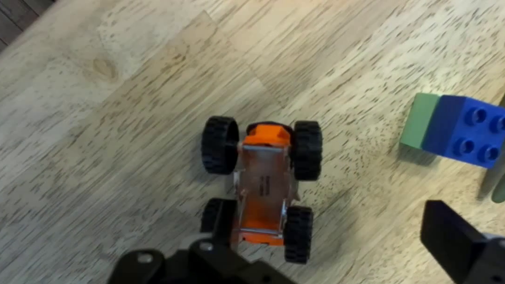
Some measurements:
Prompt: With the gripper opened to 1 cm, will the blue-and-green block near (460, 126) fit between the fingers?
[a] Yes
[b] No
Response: b

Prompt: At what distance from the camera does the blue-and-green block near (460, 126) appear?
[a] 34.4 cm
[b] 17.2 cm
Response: b

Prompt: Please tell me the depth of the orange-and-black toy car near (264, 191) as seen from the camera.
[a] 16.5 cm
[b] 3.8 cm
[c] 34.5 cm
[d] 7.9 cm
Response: a

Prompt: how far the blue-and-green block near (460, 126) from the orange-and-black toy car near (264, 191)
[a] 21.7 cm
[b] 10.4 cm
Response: b

